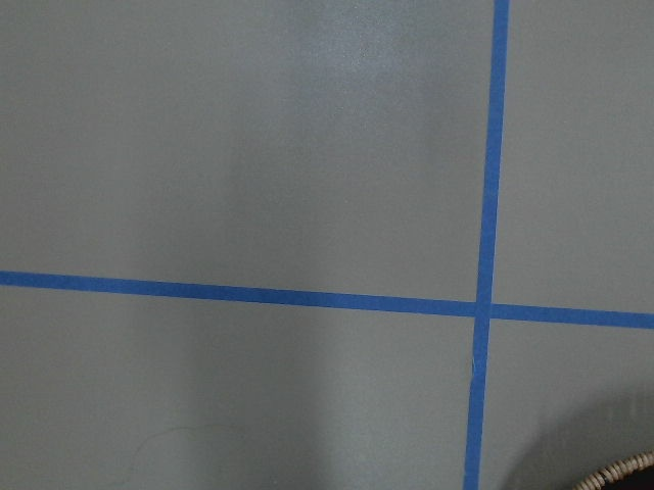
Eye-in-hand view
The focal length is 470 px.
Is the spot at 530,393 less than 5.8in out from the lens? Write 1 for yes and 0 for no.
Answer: 0
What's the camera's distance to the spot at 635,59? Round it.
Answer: 13in
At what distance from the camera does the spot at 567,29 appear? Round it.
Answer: 13in
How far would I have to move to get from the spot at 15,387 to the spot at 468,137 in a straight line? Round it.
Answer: 14in
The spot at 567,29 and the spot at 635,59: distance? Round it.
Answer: 2in
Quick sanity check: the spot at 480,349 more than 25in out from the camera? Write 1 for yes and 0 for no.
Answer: 0
